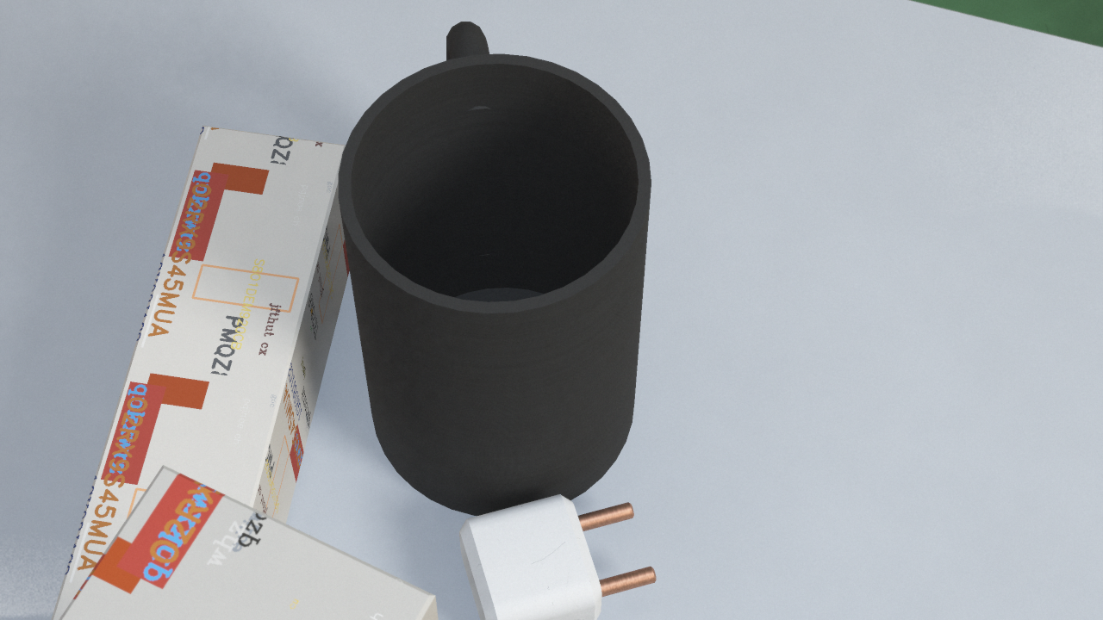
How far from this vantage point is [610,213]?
0.530 meters

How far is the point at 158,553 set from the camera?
1.227ft

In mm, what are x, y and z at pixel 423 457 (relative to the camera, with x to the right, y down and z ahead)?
(-33, 38, 542)

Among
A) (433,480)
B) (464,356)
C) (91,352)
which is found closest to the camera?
(464,356)

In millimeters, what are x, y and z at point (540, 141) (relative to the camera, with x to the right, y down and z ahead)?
(-3, -43, 528)

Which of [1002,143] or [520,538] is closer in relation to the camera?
[520,538]

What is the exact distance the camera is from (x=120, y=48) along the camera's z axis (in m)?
0.640

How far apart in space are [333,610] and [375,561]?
0.186 meters

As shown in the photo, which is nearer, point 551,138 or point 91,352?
point 551,138

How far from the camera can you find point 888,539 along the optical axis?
557 mm

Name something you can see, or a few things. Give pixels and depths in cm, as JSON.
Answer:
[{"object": "plug", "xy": [541, 561], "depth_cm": 52.9}]

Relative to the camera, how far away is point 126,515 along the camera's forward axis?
1.678 ft

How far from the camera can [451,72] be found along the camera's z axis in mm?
503

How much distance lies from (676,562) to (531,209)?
101 millimetres

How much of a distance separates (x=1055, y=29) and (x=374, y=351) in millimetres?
1269

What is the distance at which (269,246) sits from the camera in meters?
0.551

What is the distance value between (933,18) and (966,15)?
0.010 meters

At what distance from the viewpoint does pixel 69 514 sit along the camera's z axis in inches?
22.06
